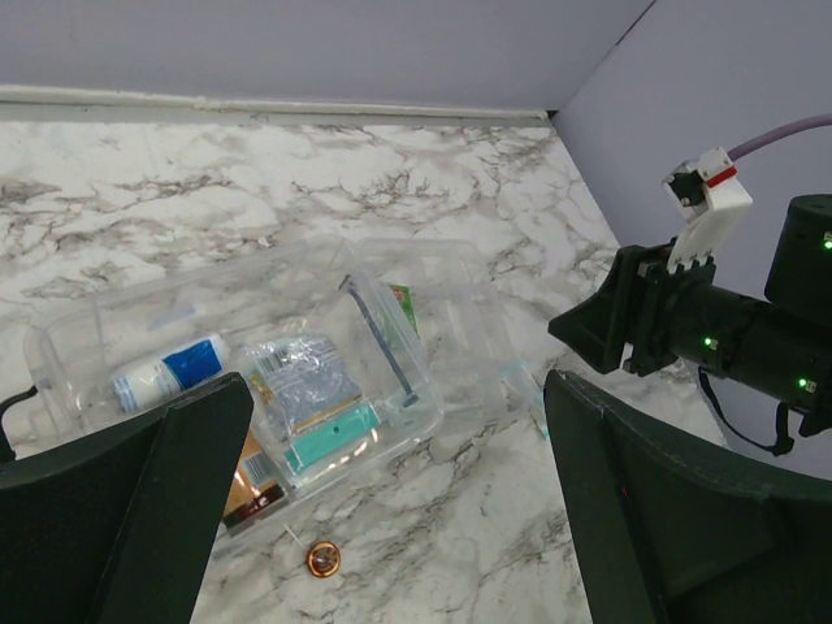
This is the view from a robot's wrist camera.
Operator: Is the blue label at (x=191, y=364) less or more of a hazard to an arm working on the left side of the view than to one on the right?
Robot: more
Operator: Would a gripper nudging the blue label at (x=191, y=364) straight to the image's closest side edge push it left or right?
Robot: left
